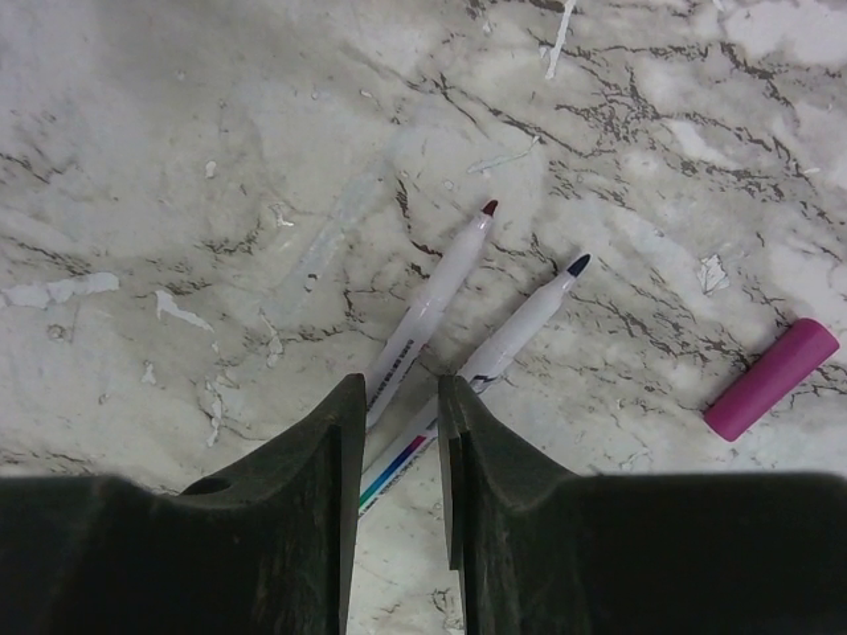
distance from fingertips to the magenta cap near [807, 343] in inches?
=> 4.5
